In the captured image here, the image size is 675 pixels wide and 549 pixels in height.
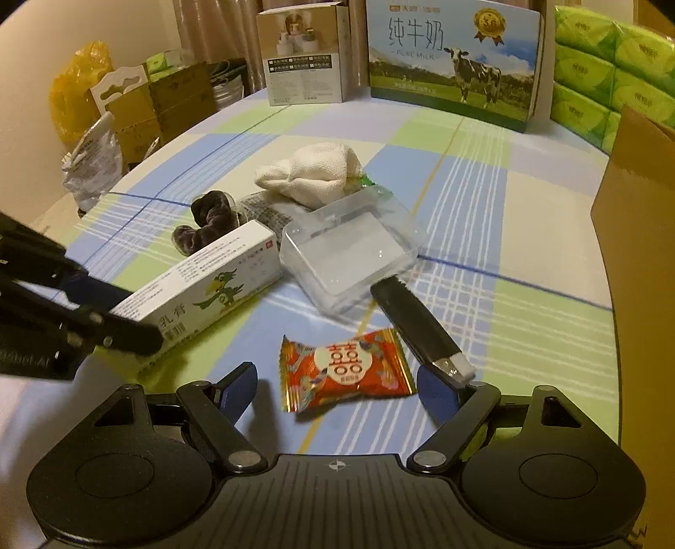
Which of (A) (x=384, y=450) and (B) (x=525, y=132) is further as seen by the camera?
(B) (x=525, y=132)

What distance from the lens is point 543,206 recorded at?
25.7 cm

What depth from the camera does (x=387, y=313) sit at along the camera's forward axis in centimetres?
19.0

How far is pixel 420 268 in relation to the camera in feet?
0.710

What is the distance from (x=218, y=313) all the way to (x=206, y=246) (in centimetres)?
4.4

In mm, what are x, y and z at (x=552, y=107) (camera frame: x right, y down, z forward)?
(411, -351, 418)

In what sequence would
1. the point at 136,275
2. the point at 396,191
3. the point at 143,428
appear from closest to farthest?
1. the point at 143,428
2. the point at 136,275
3. the point at 396,191

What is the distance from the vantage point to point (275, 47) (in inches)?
15.95

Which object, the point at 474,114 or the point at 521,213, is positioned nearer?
the point at 521,213

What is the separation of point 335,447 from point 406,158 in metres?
0.299

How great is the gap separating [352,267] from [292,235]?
46 millimetres

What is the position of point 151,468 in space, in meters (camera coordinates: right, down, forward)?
(-0.036, 0.035, 0.048)

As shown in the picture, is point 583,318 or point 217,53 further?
point 217,53

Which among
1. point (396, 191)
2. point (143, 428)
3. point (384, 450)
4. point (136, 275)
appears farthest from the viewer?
point (396, 191)

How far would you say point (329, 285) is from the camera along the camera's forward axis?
0.665 ft

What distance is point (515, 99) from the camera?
1.132ft

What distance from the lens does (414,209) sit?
26.0 cm

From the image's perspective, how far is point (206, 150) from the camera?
15.56 inches

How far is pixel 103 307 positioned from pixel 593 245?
386 mm

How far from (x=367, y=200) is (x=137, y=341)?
0.601ft

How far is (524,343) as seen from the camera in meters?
0.170

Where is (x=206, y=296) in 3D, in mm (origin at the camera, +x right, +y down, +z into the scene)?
(-78, 2, 182)

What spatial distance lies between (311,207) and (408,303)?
0.348 ft
